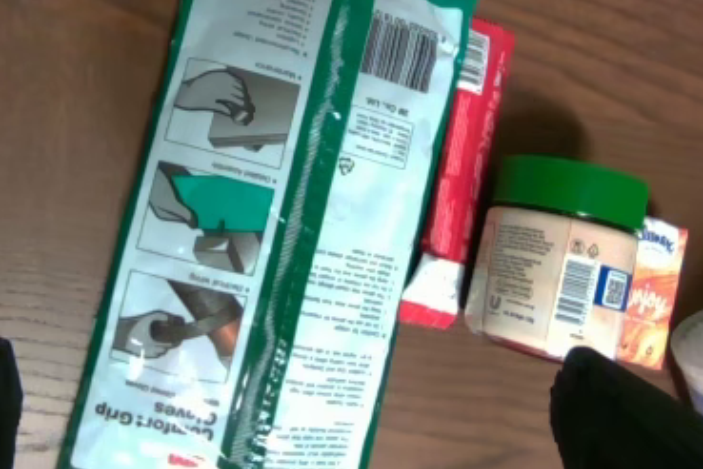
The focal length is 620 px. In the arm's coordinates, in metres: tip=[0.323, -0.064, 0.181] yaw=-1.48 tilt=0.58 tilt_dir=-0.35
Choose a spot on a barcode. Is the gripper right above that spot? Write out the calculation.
Barcode: at (401, 44)
Spot straight below the gripper: (180, 265)
Offset right in the picture: about 0.100 m
Offset up in the picture: about 0.101 m
Picture right, in the arm's axes = (cos(yaw), sin(yaw)) = (cos(-1.48), sin(-1.48)) = (0.091, -0.996)
Picture up, in the arm's axes = (-sin(yaw), cos(yaw)) = (0.996, 0.091)
Move = offset right * picture right + offset up * picture up = 0.100 * (0.091, -0.996) + 0.101 * (0.996, 0.091) = (0.110, -0.090) m
New position = tip + move = (0.323, -0.064) + (0.110, -0.090) = (0.433, -0.154) m
Length of the move = sqrt(0.110^2 + (-0.090)^2) = 0.142 m
Lined up (within 0.02 m)? 0.142 >= 0.02, so no
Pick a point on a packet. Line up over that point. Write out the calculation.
Packet: at (244, 334)
Spot straight below the gripper: (180, 265)
Offset right in the picture: about 0.027 m
Offset up in the picture: about -0.030 m
Picture right, in the arm's axes = (cos(yaw), sin(yaw)) = (cos(-1.48), sin(-1.48)) = (0.091, -0.996)
Picture up, in the arm's axes = (-sin(yaw), cos(yaw)) = (0.996, 0.091)
Move = offset right * picture right + offset up * picture up = 0.027 * (0.091, -0.996) + (-0.030) * (0.996, 0.091) = (-0.027, -0.030) m
New position = tip + move = (0.323, -0.064) + (-0.027, -0.030) = (0.296, -0.094) m
Length of the move = sqrt((-0.027)^2 + (-0.030)^2) = 0.040 m
Lined up already (within 0.02 m)? 0.040 >= 0.02, so no
